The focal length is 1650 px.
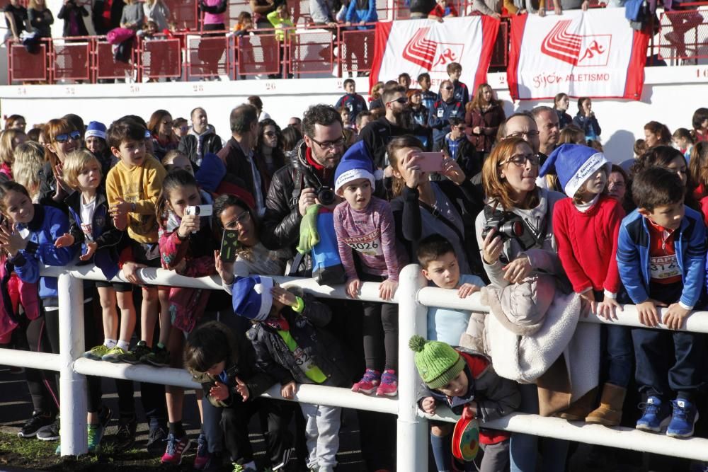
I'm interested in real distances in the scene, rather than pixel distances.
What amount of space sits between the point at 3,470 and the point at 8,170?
6.07m

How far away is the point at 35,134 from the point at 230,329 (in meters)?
9.96

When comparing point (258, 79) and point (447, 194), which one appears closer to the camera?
point (447, 194)

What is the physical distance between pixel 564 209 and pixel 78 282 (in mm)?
3627

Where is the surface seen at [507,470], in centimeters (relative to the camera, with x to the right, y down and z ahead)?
(77, 117, 827)

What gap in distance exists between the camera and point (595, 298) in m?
7.79

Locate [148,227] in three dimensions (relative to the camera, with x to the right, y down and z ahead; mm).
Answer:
(-1287, -53, 10352)

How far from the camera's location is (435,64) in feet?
108

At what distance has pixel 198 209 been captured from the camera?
9.05 m

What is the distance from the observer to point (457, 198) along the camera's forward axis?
957 cm

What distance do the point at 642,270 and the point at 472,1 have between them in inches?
1082

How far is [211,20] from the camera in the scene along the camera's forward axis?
40219mm

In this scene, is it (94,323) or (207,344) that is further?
(94,323)

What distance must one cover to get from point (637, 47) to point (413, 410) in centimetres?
2200

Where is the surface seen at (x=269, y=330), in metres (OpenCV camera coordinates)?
(-0.46, 0.51, 8.93)

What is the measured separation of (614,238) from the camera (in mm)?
7625

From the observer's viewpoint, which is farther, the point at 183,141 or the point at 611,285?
the point at 183,141

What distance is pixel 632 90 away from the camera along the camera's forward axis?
29.9m

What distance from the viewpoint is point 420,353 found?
303 inches

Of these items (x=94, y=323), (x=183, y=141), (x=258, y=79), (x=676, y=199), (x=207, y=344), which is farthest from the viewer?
(x=258, y=79)

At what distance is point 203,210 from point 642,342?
277 cm

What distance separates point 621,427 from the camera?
7.46 metres

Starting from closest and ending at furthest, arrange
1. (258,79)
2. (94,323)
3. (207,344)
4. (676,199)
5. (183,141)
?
(676,199), (207,344), (94,323), (183,141), (258,79)
